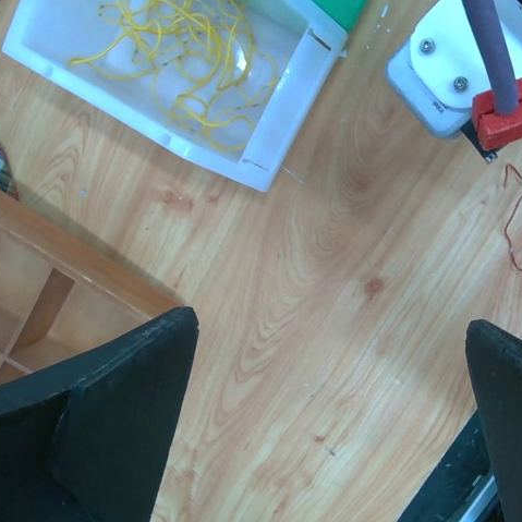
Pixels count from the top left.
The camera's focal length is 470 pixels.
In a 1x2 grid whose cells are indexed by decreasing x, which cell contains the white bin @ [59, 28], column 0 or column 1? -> column 1
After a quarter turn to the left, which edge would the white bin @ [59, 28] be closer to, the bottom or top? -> bottom
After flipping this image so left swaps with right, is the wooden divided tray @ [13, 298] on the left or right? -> right
